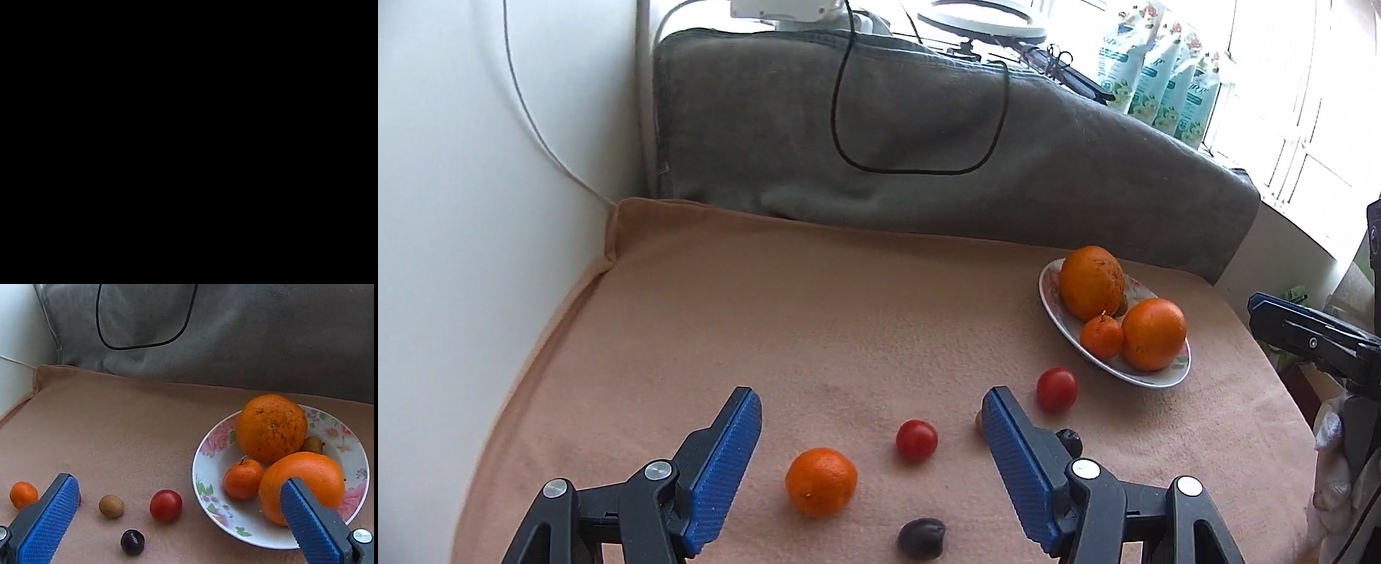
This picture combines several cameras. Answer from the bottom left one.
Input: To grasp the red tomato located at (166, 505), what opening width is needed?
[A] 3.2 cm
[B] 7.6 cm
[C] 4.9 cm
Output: A
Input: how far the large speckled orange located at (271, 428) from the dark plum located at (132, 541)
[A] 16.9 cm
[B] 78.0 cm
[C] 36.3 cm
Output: A
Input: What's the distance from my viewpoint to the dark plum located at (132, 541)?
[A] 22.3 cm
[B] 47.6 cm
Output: A
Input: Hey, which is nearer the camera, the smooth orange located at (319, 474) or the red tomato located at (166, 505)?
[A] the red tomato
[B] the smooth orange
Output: B
